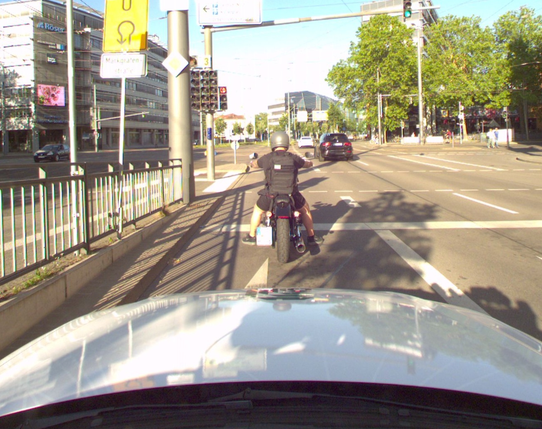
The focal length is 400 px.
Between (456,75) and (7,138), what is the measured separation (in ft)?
236

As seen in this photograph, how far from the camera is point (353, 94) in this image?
215 feet

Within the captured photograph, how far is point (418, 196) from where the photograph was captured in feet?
33.1

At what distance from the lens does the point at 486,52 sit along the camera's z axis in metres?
59.3

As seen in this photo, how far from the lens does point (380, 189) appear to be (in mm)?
11404

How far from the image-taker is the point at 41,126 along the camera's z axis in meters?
64.3

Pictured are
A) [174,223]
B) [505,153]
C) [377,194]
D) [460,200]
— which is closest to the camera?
[174,223]

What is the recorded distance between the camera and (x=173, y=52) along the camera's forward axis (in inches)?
327

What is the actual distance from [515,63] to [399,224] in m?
49.3

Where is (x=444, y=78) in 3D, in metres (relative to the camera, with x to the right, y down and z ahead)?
(25.43, -19.45, 56.54)

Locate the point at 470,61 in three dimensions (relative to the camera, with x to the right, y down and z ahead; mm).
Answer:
(32279, -24072, 61706)

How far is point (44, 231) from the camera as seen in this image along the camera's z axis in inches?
142

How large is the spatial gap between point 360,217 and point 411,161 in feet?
52.8

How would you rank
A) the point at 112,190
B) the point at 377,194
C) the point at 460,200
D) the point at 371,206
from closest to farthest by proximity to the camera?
the point at 371,206
the point at 460,200
the point at 377,194
the point at 112,190

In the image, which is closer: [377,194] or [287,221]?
[287,221]

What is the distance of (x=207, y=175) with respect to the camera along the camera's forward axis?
619 inches

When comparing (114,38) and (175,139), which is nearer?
(114,38)

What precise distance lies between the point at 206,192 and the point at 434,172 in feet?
31.9

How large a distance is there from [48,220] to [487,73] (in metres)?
67.1

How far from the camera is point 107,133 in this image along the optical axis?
76.6 m

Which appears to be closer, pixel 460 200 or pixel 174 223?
pixel 174 223

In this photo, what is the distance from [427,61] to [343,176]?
55361 millimetres

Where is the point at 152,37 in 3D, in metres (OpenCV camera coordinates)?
(-1.59, -2.32, 5.10)
